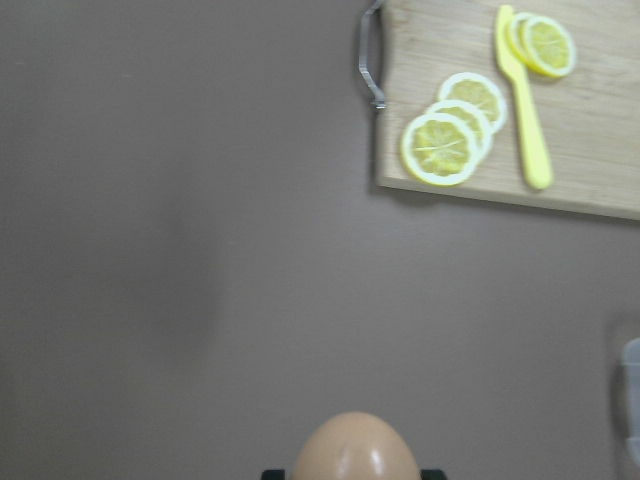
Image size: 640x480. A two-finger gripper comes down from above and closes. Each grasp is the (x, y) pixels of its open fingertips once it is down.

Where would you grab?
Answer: [[410, 106], [483, 180]]

